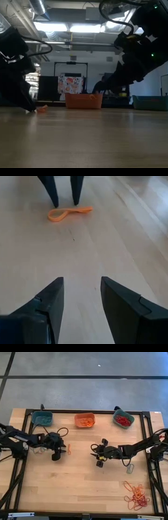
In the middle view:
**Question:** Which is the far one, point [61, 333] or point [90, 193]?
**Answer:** Point [90, 193]

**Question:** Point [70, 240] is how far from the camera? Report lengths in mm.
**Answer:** About 231 mm

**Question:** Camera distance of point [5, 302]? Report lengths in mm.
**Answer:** About 157 mm

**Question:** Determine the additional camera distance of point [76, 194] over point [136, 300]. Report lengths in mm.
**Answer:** About 200 mm

